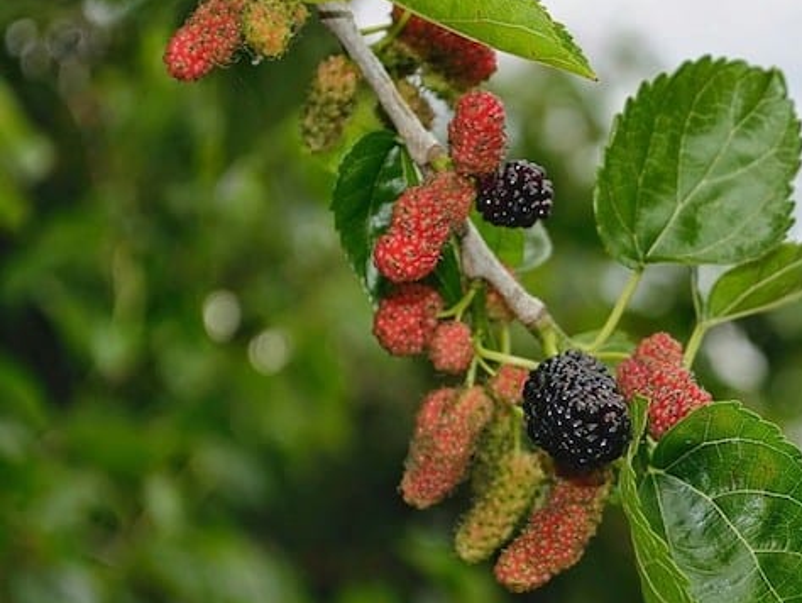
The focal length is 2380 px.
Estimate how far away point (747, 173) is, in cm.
43.2
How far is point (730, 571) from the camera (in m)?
0.370
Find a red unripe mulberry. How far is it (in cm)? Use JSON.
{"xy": [555, 532], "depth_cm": 38.8}
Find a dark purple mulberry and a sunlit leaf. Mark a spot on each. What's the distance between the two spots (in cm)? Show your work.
Dark purple mulberry: pixel (515, 195), depth ≈ 39.5 cm
Sunlit leaf: pixel (726, 554), depth ≈ 37.2 cm
Offset across the image ≈ 6.7 cm
Depth offset = 39.5 - 37.2 = 2.3 cm
Distance = sqrt(offset across the image^2 + depth offset^2) = sqrt(6.7^2 + 2.3^2) = 7.1 cm
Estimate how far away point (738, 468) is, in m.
0.373
